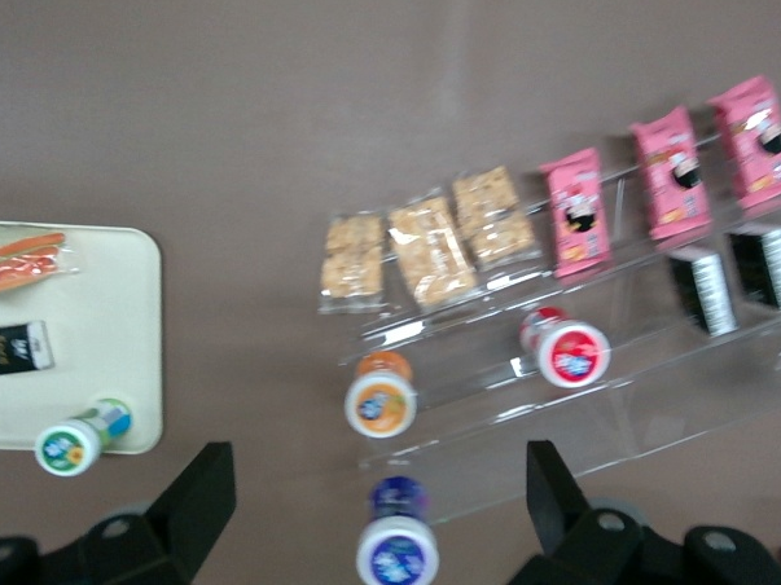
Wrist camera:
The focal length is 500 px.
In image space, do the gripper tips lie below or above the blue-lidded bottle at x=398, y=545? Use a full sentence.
In the image, the gripper tips are above the blue-lidded bottle at x=398, y=545.

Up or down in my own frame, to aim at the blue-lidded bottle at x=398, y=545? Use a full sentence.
In the camera picture, the jaws need to travel toward the blue-lidded bottle at x=398, y=545 by going down.

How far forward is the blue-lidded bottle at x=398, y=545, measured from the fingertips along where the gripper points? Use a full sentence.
Depth-wise, along the approach, the blue-lidded bottle at x=398, y=545 lies in front of the fingers by 7.5 inches.

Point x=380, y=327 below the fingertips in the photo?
No.

